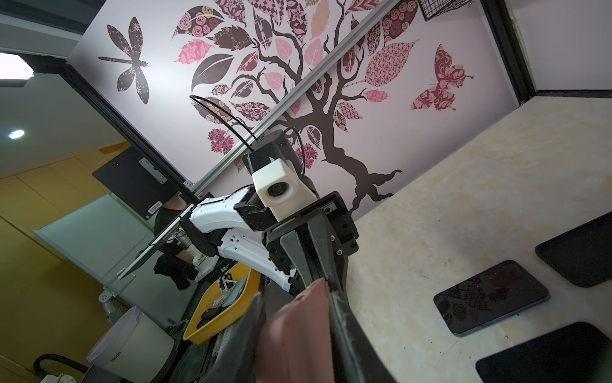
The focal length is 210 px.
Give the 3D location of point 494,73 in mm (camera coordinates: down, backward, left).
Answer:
(-307, -650, -602)

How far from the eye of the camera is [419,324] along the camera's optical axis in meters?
0.39

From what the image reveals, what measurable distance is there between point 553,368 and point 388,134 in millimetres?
578

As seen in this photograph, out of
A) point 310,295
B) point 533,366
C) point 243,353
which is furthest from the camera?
point 533,366

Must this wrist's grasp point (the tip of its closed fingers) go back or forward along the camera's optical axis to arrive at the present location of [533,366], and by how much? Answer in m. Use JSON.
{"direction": "forward", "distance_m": 0.180}

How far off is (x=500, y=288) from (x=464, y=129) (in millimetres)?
530

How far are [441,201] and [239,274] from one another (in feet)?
2.75

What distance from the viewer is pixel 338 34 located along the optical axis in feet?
2.02

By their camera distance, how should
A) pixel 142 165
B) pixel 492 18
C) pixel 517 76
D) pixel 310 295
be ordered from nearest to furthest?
pixel 310 295
pixel 492 18
pixel 517 76
pixel 142 165

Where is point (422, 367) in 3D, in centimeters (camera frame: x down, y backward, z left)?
(28.3, -34.9, -20.5)

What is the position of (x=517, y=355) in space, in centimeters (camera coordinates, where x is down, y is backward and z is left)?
(21.9, -29.0, -29.8)

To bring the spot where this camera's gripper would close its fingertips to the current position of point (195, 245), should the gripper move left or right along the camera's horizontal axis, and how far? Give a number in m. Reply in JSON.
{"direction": "left", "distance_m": 0.241}

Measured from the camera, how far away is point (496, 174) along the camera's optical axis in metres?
0.51

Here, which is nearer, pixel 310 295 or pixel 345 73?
pixel 310 295

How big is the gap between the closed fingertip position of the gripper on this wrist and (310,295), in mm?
21

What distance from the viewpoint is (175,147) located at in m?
0.73

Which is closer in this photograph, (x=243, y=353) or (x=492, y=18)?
(x=243, y=353)

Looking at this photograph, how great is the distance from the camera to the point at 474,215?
473mm

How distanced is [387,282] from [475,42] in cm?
68.4

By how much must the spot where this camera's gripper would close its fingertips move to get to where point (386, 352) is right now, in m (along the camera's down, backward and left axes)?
(0.246, -0.304, -0.168)

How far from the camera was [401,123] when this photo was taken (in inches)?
27.64

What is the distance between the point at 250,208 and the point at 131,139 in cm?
59.3

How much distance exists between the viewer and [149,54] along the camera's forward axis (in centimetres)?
63.2

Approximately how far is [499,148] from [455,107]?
0.19 m

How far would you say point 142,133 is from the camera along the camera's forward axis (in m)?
0.71

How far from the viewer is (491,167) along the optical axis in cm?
53.1

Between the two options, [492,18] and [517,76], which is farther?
[517,76]
